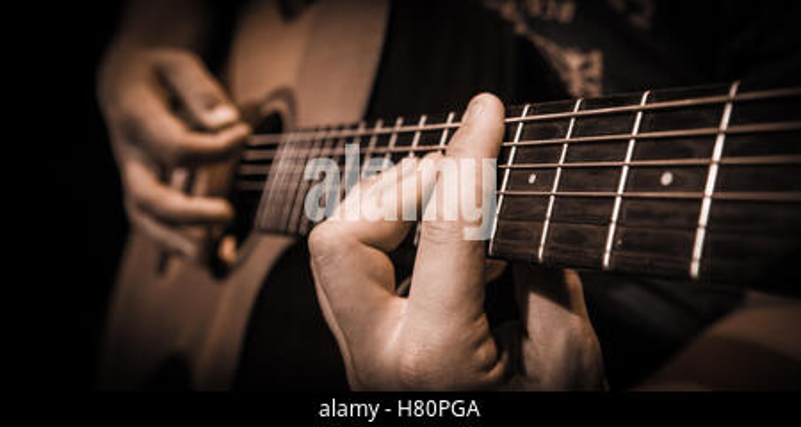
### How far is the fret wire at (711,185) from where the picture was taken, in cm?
10 centimetres.

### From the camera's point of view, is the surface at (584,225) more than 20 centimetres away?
No.

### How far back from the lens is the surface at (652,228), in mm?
107 millimetres.

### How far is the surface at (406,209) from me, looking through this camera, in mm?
149 millimetres.

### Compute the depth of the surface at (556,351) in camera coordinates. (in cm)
14 centimetres.

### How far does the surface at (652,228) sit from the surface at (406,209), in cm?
7 centimetres.

